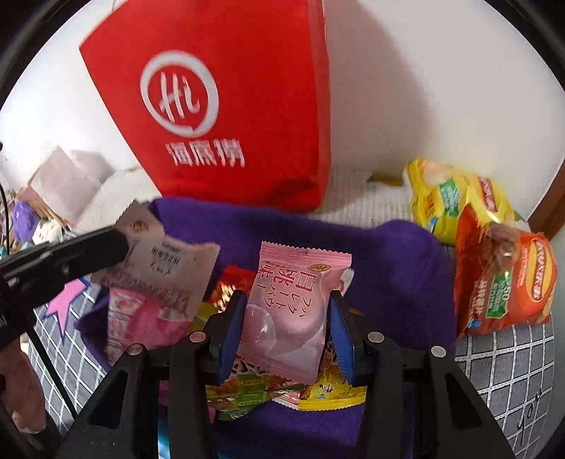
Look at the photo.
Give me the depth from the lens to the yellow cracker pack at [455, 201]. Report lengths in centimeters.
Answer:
About 16.8 centimeters
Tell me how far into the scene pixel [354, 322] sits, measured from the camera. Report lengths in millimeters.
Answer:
About 87 millimeters
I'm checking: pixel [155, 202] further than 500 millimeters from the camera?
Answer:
No
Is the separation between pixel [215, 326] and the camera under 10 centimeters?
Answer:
Yes
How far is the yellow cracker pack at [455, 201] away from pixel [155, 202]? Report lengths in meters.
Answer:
About 0.343 meters
